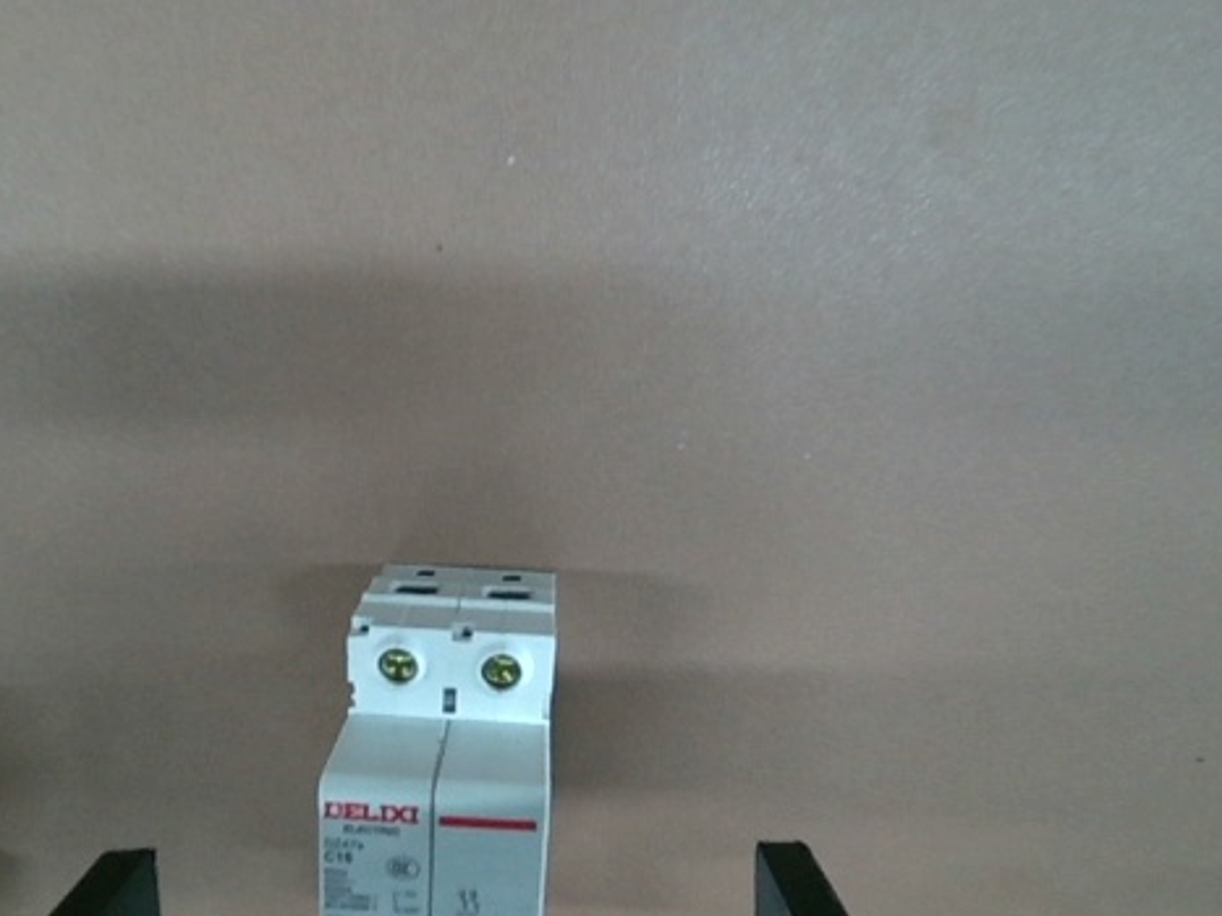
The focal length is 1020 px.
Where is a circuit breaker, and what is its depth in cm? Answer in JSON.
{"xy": [440, 846], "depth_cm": 16.0}
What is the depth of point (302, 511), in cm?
21.6
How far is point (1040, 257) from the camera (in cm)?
19.9
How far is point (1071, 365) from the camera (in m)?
0.203
